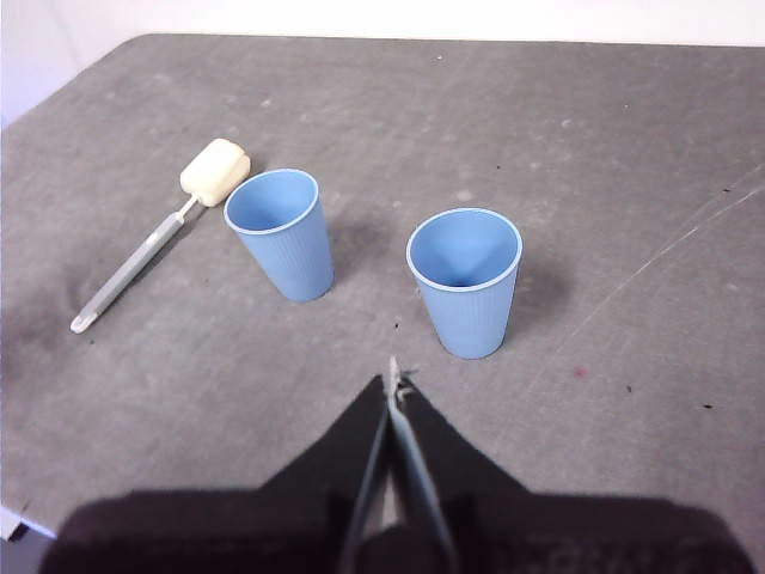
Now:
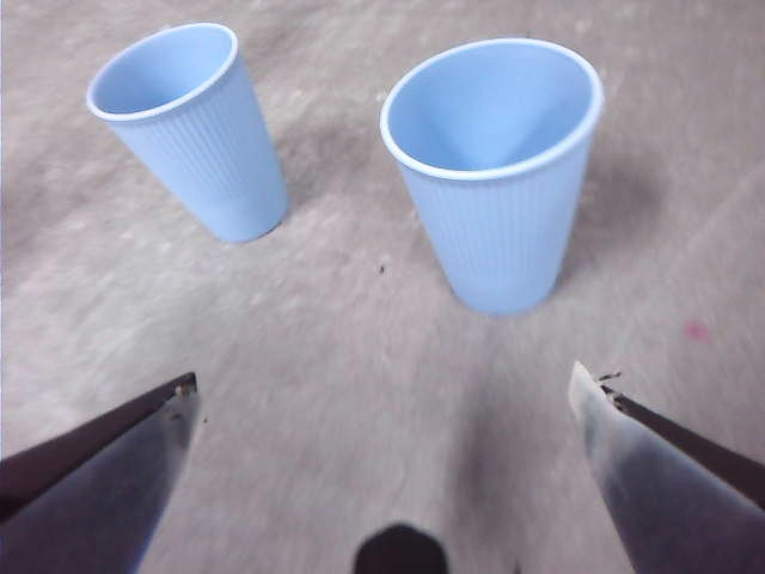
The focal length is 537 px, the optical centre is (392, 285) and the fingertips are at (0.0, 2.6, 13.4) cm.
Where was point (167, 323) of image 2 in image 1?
[257, 353]
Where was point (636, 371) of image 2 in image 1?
[543, 394]
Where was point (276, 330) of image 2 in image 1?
[329, 361]
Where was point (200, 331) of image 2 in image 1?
[279, 359]
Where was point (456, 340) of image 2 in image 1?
[441, 372]
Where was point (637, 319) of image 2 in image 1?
[547, 365]
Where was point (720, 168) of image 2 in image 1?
[608, 274]
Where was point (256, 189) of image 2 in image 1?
[317, 271]
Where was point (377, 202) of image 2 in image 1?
[393, 280]
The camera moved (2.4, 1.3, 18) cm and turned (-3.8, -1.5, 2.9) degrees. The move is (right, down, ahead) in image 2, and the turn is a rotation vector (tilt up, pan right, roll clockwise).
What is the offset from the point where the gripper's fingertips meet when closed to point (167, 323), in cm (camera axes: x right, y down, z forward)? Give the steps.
Match in image 1: (257, 353)
Lens distortion: small
Without the rotation = (257, 353) rotated by (3.8, 1.5, -2.9) degrees = (275, 323)
Disparity in x = 275 - 167 = 108 px
Pixels from centre = 275 - 392 = -117 px
Depth = (focal length * move right - pixels from centre * move ahead) / disparity = (537 * 2.4 - (-117) * 18) / 108 = (1288.8 - (-2106)) / 108 = 3394.8 / 108 = 31.4 cm
Right of the camera = (x - centre x) * depth / focal length = (167 - 392) * 31.4 / 537 = -13.2 cm
Down from the camera = (y - centre y) * depth / focal length = (323 - 285) * 31.4 / 537 = 2.2 cm
From the fingertips = (right, down, depth) - fingertips = (-13.2, 2.2, 31.4) - (0.0, 2.6, 13.4) = (-13.2, -0.4, 18.0) cm
Would closing now pinch that exact spot? no
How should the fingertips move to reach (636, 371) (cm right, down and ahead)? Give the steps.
Match in image 1: (543, 394)
Lens distortion: small
Without the rotation = (543, 394) rotated by (3.8, 1.5, -2.9) degrees = (561, 350)
Disparity in x = 561 - 636 = -75 px
Pixels from centre = 561 - 392 = 169 px
Depth = (focal length * move right - pixels from centre * move ahead) / disparity = (537 * 2.4 - 169 * 18) / (-75) = (1288.8 - 3042) / (-75) = -1753.2 / (-75) = 23.4 cm
Right of the camera = (x - centre x) * depth / focal length = (636 - 392) * 23.4 / 537 = 10.6 cm
Down from the camera = (y - centre y) * depth / focal length = (371 - 285) * 23.4 / 537 = 3.7 cm
From the fingertips = (right, down, depth) - fingertips = (10.6, 3.7, 23.4) - (0.0, 2.6, 13.4) = (10.6, 1.1, 10.0) cm
Would closing now pinch that exact spot? no
